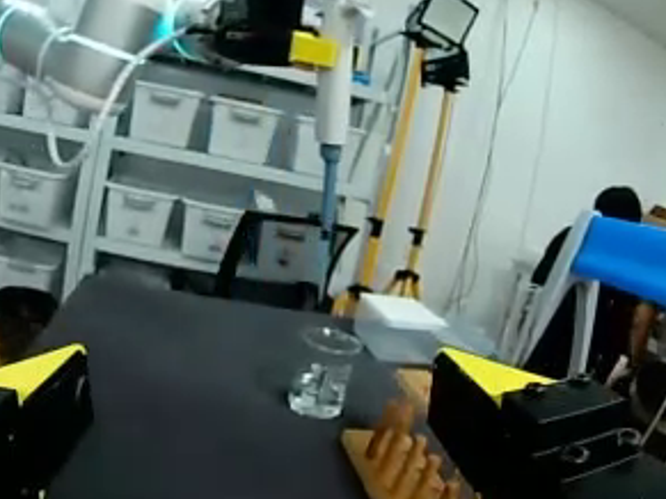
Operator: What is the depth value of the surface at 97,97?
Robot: 47.8 centimetres
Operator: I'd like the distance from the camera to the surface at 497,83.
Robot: 268.6 centimetres
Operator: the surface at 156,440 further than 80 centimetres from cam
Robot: No
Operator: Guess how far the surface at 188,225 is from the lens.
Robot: 183.8 centimetres
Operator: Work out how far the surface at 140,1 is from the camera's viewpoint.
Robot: 45.9 centimetres
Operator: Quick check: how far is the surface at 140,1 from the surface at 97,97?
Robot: 12.2 centimetres
